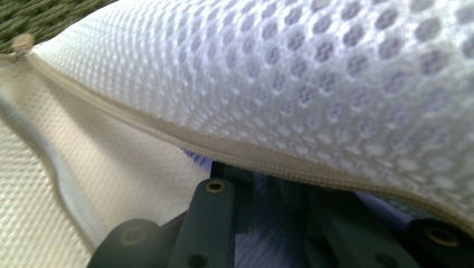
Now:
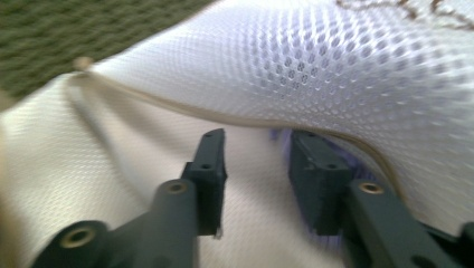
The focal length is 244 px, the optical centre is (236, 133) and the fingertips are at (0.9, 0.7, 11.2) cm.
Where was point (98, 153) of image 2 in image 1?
[33, 163]
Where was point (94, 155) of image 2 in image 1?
[27, 166]
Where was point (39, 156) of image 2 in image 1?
out of view
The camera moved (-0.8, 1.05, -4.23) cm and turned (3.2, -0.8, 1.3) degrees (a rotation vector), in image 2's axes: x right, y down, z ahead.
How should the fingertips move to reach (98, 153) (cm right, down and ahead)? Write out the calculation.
Same point in image 1: (33, 163)
Lens distortion: small
With the camera's turn undone = (33, 163) rotated by (-3.2, 0.8, -1.3) degrees = (38, 181)
Shift in x = 38 - 98 = -60 px
Pixels from centre = 38 - 236 = -198 px
Depth = (focal length * move right - pixels from centre * move ahead) / shift = (244 * (-0.8) - (-198) * (-4.23)) / (-60) = (-195.2 - 837.54) / (-60) = -1032.74 / (-60) = 17.2 cm
Right of the camera = (x - centre x) * depth / focal length = (98 - 236) * 17.2 / 244 = -9.7 cm
Down from the camera = (y - centre y) * depth / focal length = (153 - 133) * 17.2 / 244 = 1.4 cm
From the fingertips = (right, down, depth) - fingertips = (-9.7, 1.4, 17.2) - (0.9, 0.7, 11.2) = (-10.6, 0.7, 6.0) cm
Between the fingers? no
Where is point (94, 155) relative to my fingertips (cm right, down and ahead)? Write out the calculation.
Same point in image 1: (27, 166)
Lens distortion: small
With the camera's turn undone = (27, 166) rotated by (-3.2, 0.8, -1.3) degrees = (32, 184)
Shift in x = 32 - 94 = -62 px
Pixels from centre = 32 - 236 = -204 px
Depth = (focal length * move right - pixels from centre * move ahead) / shift = (244 * (-0.8) - (-204) * (-4.23)) / (-62) = (-195.2 - 862.92) / (-62) = -1058.12 / (-62) = 17.1 cm
Right of the camera: about -10.1 cm
Down from the camera: about 1.6 cm
From the fingertips = (right, down, depth) - fingertips = (-10.1, 1.6, 17.1) - (0.9, 0.7, 11.2) = (-11.0, 0.9, 5.9) cm
Between the fingers? no
